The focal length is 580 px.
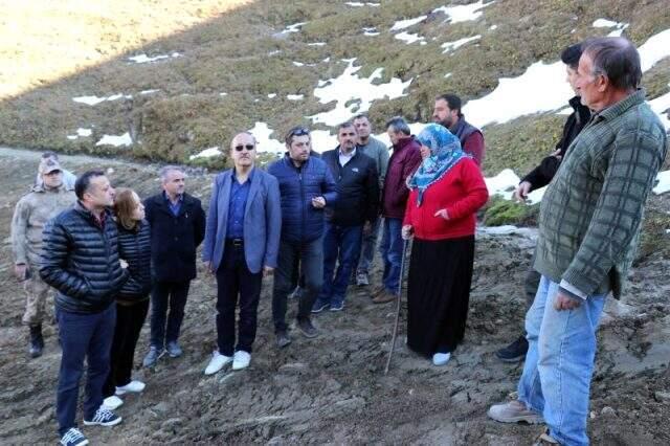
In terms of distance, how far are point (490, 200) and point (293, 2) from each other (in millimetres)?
29300

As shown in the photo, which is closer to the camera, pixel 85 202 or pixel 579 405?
pixel 579 405

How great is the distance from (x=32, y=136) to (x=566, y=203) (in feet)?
79.8

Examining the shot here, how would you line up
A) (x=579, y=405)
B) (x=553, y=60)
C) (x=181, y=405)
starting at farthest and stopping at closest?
(x=553, y=60) → (x=181, y=405) → (x=579, y=405)

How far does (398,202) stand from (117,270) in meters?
3.41

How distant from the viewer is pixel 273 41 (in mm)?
30016

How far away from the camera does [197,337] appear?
7.05m

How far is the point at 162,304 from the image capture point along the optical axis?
6.33m

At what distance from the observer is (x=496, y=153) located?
1245cm

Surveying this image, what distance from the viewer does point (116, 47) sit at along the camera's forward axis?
1251 inches

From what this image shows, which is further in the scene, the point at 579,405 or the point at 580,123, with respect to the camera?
the point at 580,123

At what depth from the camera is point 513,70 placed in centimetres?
1711

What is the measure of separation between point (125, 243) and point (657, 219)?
6362mm

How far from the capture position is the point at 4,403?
6.16 meters

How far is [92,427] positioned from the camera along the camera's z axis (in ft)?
17.4

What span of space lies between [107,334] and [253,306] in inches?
57.4

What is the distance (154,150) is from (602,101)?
18.8 meters

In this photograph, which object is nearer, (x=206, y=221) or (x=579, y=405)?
(x=579, y=405)

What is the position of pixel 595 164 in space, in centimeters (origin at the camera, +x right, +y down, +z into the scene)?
(136, -30, 301)

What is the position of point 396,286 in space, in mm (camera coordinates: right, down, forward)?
(775, 802, 7312)

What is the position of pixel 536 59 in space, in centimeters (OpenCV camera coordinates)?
(595, -484, 1706)

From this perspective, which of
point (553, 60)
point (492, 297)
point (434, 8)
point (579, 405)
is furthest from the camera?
point (434, 8)

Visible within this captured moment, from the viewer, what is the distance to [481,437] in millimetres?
4125
